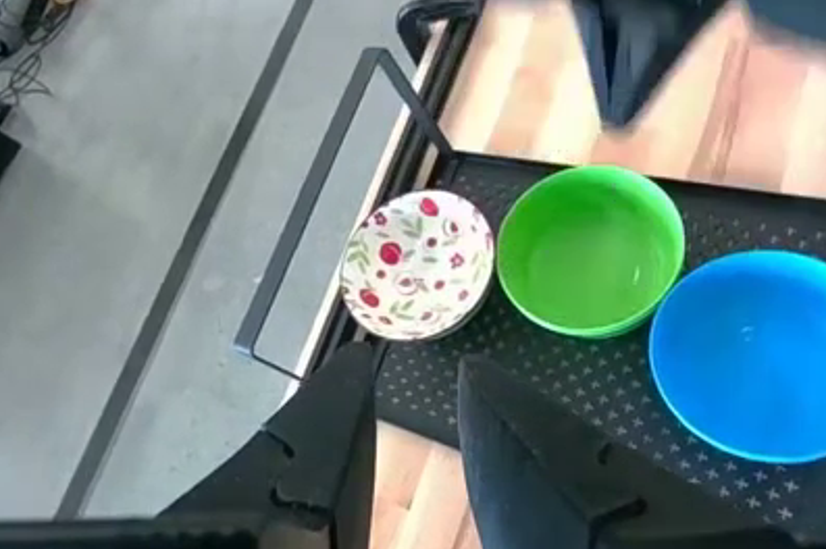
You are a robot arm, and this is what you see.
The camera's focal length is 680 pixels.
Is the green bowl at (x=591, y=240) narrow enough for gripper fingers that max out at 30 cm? Yes.
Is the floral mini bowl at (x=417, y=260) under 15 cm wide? Yes.
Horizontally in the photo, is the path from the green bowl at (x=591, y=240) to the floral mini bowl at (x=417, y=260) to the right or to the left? left
